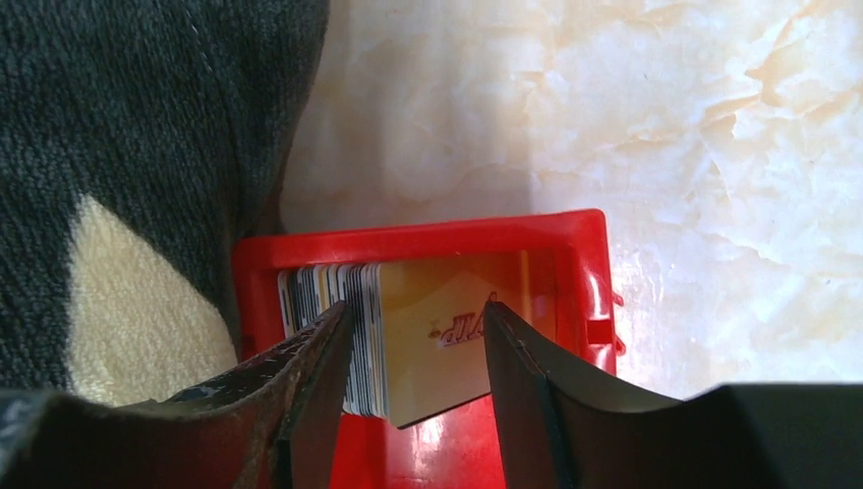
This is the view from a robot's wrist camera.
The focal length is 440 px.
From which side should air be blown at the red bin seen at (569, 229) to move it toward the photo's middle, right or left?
right
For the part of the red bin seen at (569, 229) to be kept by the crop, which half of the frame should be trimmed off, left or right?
left
